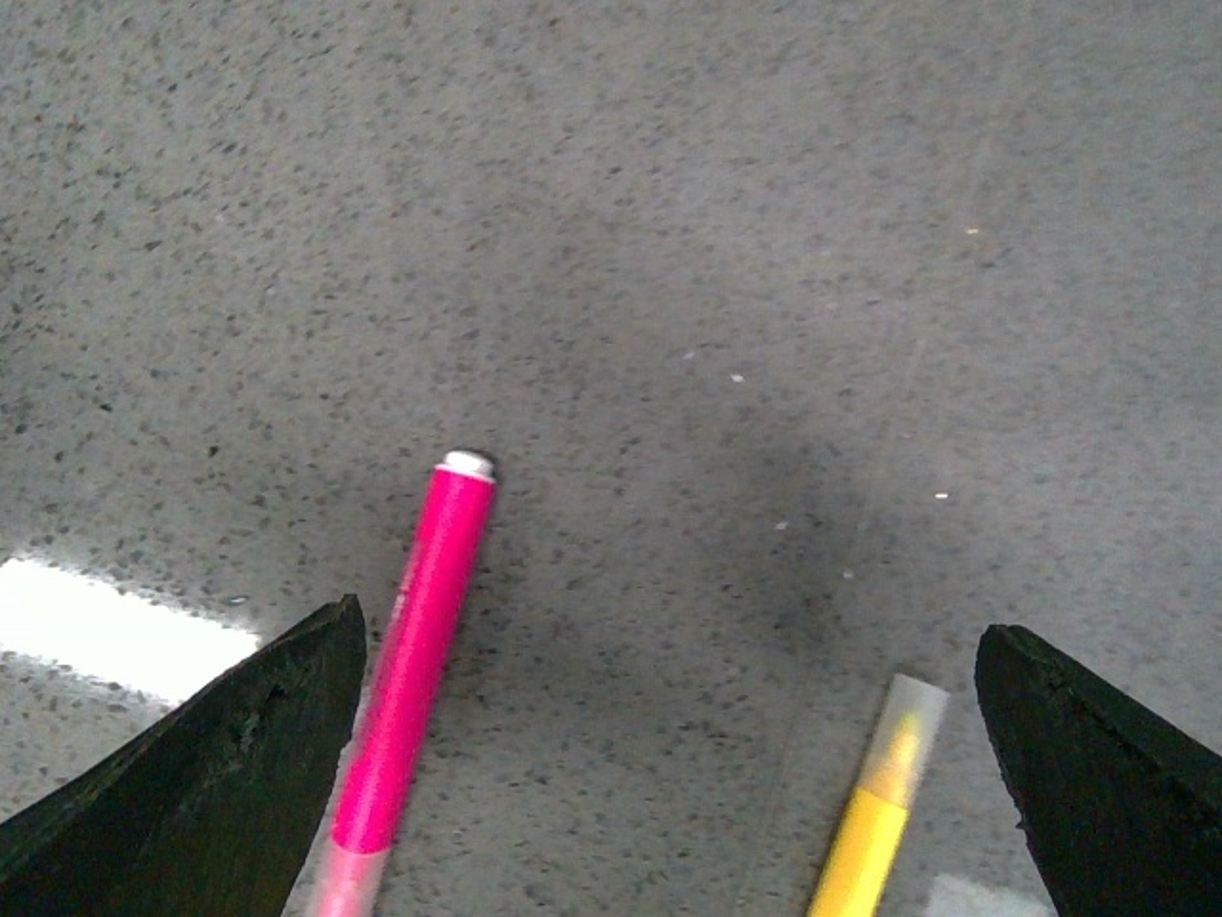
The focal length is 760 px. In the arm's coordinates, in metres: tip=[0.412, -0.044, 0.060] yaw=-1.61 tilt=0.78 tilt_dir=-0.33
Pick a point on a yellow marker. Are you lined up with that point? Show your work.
Yellow marker: at (877, 824)
Going straight down, the gripper lands at: (528, 633)
Offset right in the picture ≈ 0.098 m
Offset up in the picture ≈ -0.050 m
Picture right, in the arm's axes = (cos(yaw), sin(yaw)) = (cos(-1.61), sin(-1.61)) = (-0.039, -0.999)
Picture up, in the arm's axes = (-sin(yaw), cos(yaw)) = (0.999, -0.039)
Move = offset right × picture right + offset up × picture up = 0.098 × (-0.039, -0.999) + (-0.050) × (0.999, -0.039) = (-0.054, -0.096) m
Target = tip + move = (0.412, -0.044) + (-0.054, -0.096) = (0.358, -0.140) m
Length of the move = √((-0.054)² + (-0.096)²) = 0.110 m
Lined up (within 0.02 m)? 0.110 ≥ 0.02, so no
